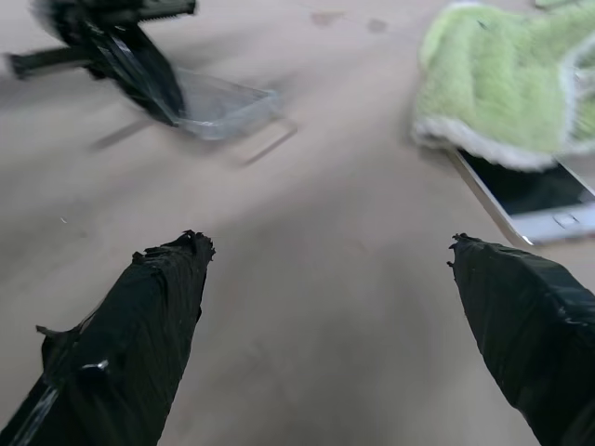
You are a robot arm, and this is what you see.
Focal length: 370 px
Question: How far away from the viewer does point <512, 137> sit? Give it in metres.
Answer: Its depth is about 0.191m.

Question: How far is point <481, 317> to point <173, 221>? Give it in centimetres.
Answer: Close to 15.4cm.

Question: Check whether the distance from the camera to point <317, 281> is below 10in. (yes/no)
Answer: Yes.

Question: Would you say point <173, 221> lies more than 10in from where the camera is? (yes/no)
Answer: No.

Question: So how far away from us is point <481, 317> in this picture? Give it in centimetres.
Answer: Somewhere near 8.6cm.

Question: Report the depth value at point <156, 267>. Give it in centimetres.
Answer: Depth: 7.5cm.

